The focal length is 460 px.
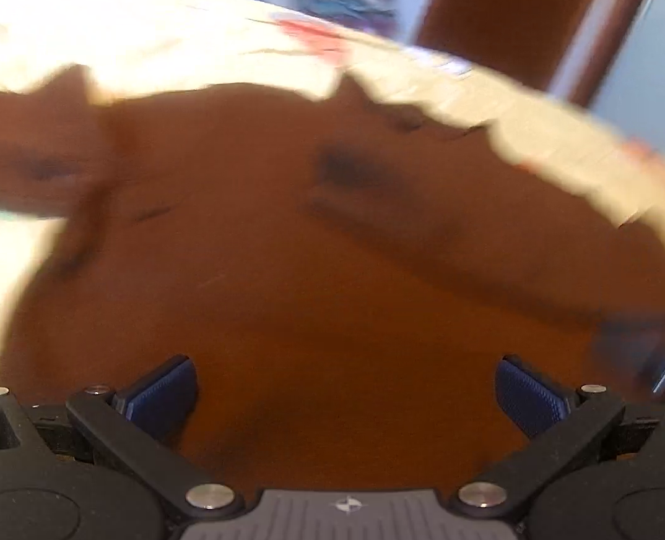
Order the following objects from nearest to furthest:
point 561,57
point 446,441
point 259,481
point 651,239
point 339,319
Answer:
point 259,481 < point 446,441 < point 339,319 < point 651,239 < point 561,57

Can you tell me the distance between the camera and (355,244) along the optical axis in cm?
24.0

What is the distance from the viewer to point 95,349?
157 mm

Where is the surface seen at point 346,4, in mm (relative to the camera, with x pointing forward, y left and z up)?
(1824, -55, 1163)

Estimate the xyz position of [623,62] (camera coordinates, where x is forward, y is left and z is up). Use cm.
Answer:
(123.5, -97.2, 68.8)

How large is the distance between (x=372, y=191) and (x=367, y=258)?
56 mm

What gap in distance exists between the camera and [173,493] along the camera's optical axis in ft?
0.205

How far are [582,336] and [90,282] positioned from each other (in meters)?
0.257

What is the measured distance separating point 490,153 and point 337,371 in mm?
280

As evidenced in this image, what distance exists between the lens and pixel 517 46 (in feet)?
7.814

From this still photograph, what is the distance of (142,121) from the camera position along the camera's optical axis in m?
0.271

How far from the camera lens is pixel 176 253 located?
20.1cm

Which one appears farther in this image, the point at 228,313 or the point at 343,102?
the point at 343,102

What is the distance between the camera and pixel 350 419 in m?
0.168

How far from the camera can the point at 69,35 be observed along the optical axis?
1.203 feet

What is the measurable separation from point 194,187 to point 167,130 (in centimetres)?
6.1

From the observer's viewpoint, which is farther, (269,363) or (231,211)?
(231,211)

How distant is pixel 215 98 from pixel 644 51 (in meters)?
1.465

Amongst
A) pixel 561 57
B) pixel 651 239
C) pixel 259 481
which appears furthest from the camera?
pixel 561 57

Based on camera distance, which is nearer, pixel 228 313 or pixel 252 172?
pixel 228 313

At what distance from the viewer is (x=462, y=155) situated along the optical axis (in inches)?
14.29

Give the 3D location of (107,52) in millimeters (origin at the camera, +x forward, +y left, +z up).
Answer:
(356, 205, 194)

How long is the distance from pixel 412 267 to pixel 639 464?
18.4 centimetres
